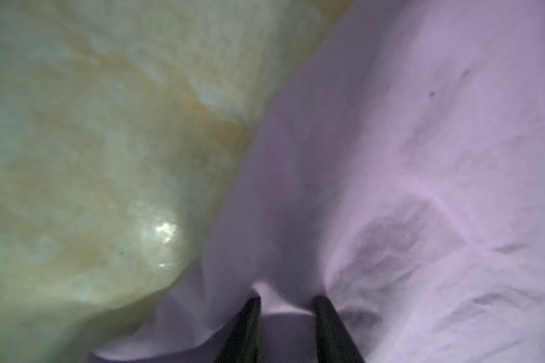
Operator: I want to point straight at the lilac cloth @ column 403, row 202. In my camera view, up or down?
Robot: Up, in the image.
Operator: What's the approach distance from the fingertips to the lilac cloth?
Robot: Roughly 0.7 in.
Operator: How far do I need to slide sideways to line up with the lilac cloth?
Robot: Probably 1.9 in right.
